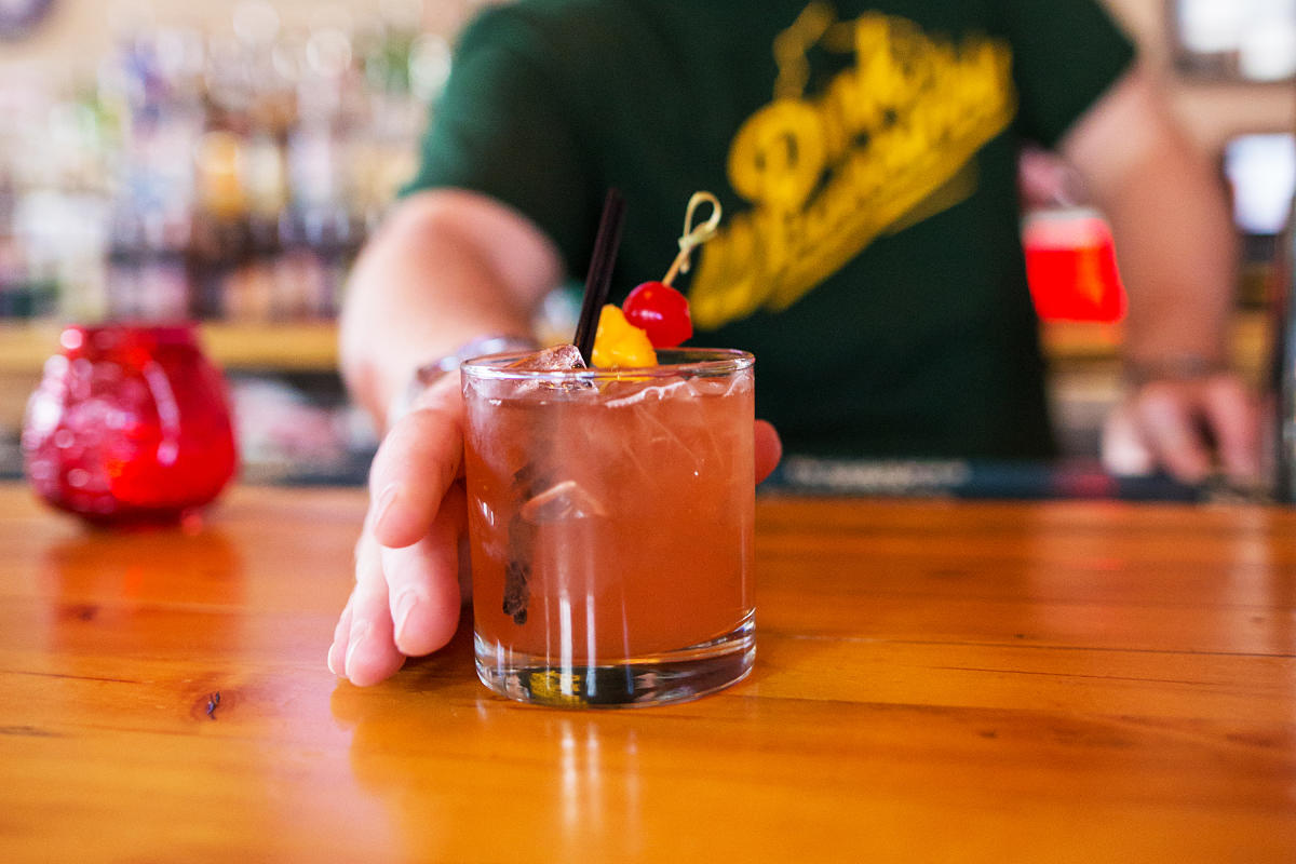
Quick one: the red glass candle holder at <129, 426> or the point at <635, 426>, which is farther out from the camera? I'd go with the red glass candle holder at <129, 426>.
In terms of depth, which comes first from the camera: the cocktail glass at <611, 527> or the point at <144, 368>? The cocktail glass at <611, 527> is nearer the lens.
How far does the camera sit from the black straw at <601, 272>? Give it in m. It's 0.477 m away.
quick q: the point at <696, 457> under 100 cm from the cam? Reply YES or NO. YES
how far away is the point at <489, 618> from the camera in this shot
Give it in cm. Looks like 47.2 cm.
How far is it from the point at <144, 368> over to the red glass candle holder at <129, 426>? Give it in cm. Approximately 2.8 cm.
